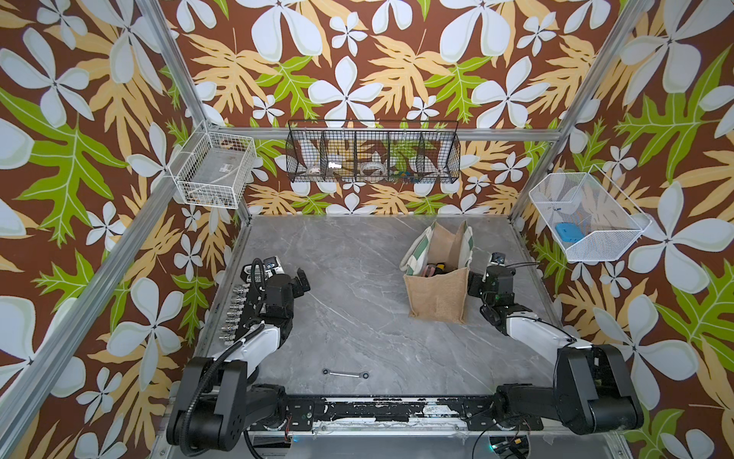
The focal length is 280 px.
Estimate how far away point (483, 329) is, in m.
0.91
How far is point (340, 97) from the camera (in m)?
0.87
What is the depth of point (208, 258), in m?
0.98
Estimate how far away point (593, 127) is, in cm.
83.2
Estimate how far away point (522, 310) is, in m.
0.65
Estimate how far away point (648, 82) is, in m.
0.67
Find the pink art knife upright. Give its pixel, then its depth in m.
(429, 271), 0.997 m
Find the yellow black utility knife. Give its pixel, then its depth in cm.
(439, 268), 101.9 cm
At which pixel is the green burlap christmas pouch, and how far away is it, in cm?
(444, 298), 86.8 cm
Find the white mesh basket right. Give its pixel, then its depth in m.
(609, 222), 0.767 m
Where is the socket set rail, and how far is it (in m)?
(229, 329), 0.891 m
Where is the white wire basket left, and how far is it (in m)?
(214, 169), 0.866 m
